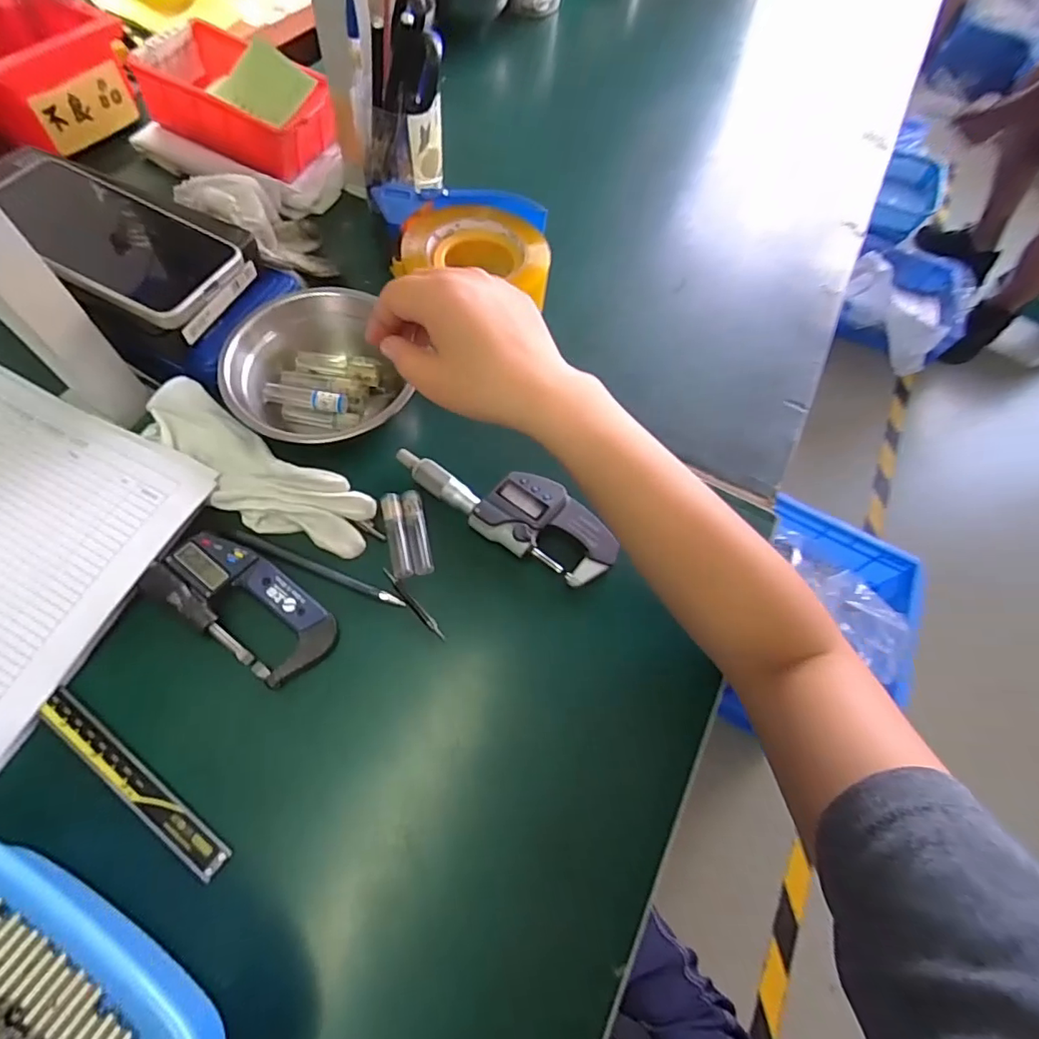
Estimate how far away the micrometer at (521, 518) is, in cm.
36.4
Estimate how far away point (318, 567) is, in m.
0.35
